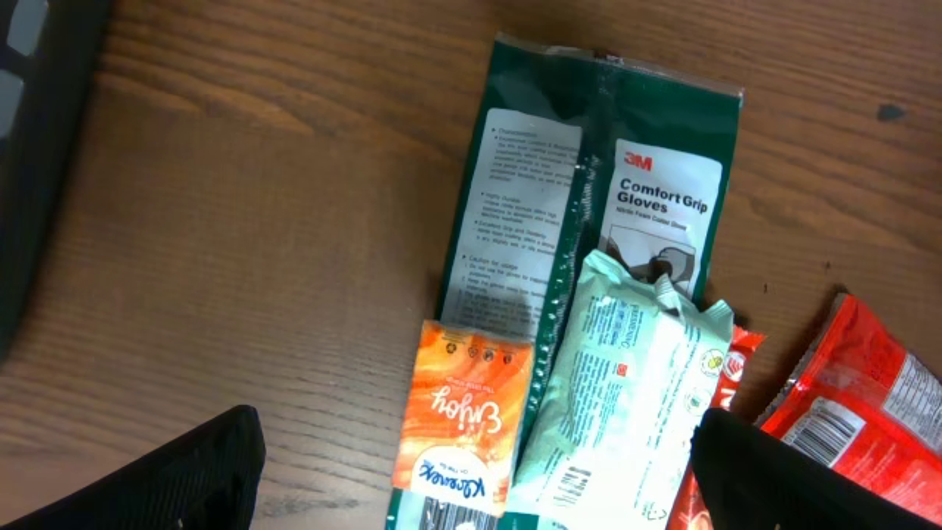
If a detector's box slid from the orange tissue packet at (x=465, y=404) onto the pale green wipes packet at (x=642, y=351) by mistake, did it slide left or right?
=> right
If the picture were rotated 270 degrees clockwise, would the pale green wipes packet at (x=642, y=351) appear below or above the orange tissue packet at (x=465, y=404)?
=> above
